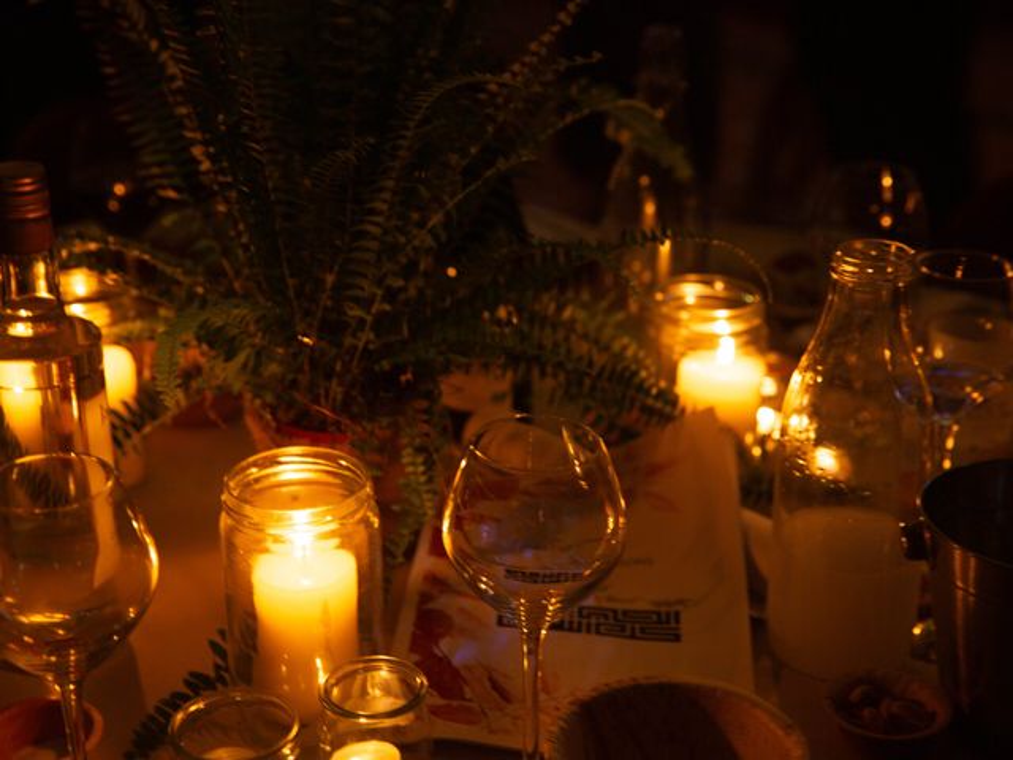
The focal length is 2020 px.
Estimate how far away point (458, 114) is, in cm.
118.5
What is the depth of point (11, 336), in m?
1.124
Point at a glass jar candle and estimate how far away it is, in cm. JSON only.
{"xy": [299, 570], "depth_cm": 109.0}
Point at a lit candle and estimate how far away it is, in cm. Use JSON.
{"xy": [304, 618], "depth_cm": 108.9}
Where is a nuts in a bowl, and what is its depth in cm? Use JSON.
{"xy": [890, 705], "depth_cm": 104.1}
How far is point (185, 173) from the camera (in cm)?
124.9
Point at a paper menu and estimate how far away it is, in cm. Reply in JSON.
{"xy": [619, 616], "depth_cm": 118.2}
